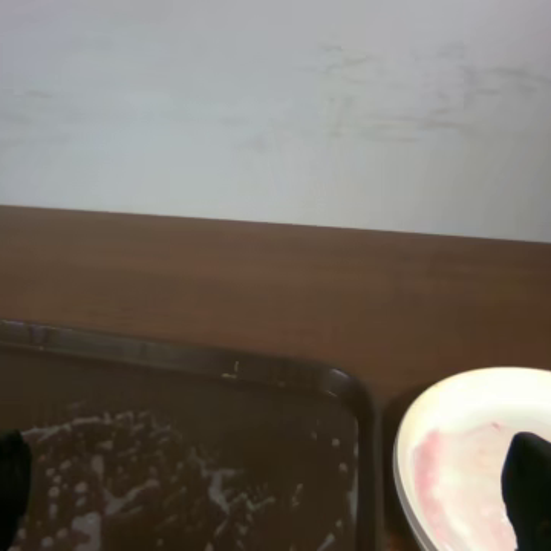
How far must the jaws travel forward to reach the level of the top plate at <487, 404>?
20.0 cm
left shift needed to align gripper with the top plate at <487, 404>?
Nope
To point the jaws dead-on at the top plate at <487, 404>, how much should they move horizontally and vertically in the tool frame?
Right 15.2 cm, down 15.1 cm
